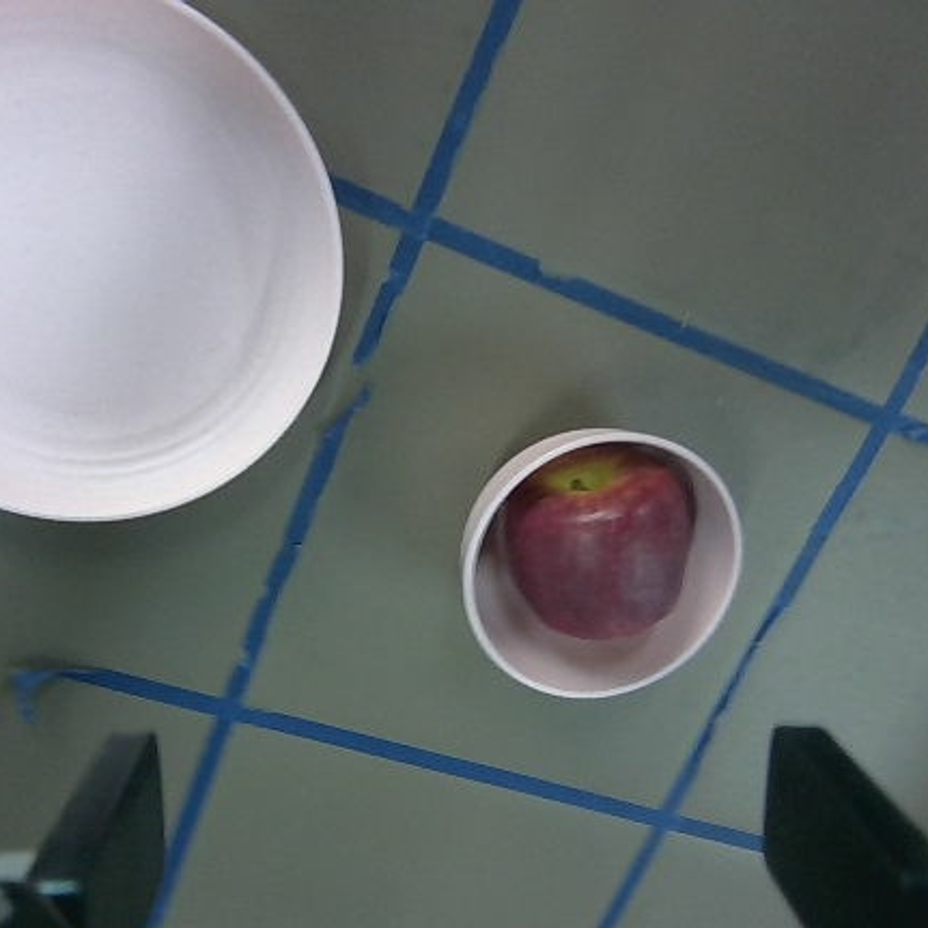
left or right for the bowl at (x=565, y=666) right
Should the hand be moved left or right to match up with the apple? right
How far does the arm still need to advance before the fingertips are even with the bowl at (x=565, y=666)? Round it. about 0.28 metres
Say the depth of the apple. Round it. about 0.40 metres
